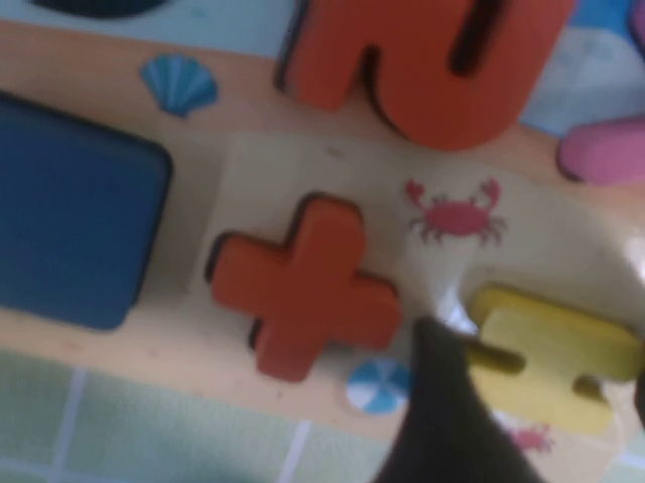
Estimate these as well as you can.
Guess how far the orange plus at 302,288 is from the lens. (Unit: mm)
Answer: The camera is 112 mm from the orange plus at 302,288.
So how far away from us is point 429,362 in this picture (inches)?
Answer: I'd estimate 3.8 in.
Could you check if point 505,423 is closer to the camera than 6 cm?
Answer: No.
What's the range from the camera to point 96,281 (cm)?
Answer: 10.9 cm.
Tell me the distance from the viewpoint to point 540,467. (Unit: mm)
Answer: That's 141 mm.
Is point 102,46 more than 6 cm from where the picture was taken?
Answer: Yes.
